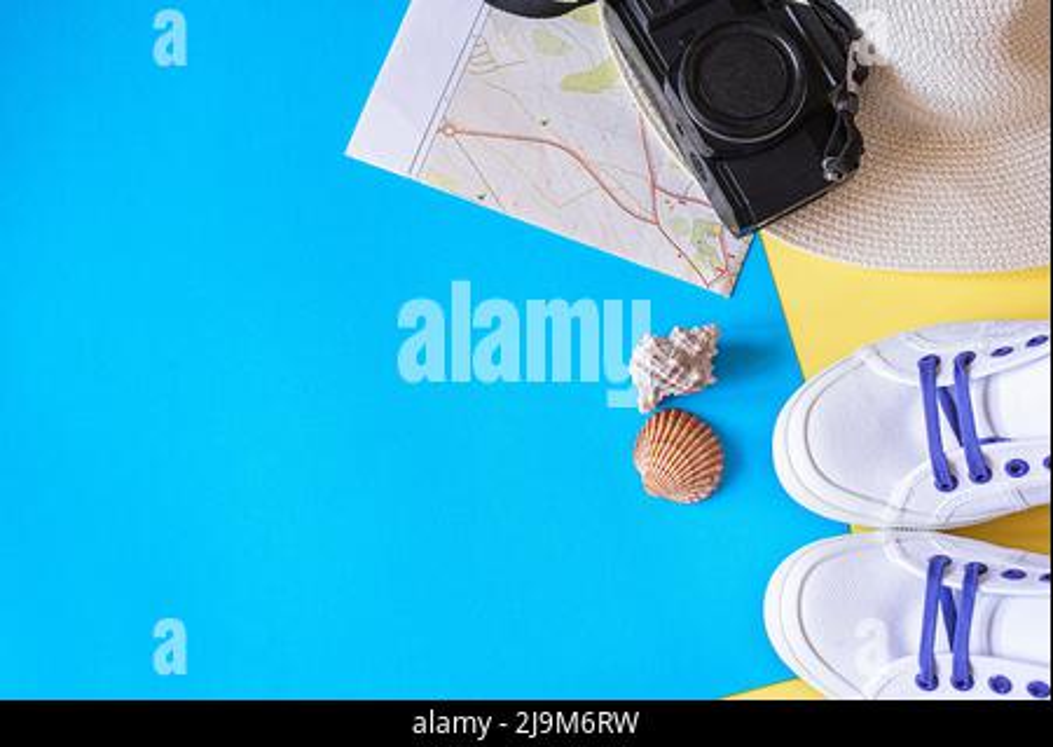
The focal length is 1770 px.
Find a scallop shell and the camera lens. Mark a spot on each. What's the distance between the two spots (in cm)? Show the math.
Scallop shell: at (679, 457), depth: about 89.4 cm
Camera lens: at (742, 83), depth: about 84.4 cm
Offset in the image plane: about 18.3 cm
Depth offset = 89.4 - 84.4 = 5.0 cm
Straight-line distance = sqrt(offset in the image plane^2 + depth offset^2) = sqrt(18.3^2 + 5.0^2) = 19.0 cm
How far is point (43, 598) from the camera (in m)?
0.93
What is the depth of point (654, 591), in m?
0.92
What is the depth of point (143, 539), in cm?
92.6
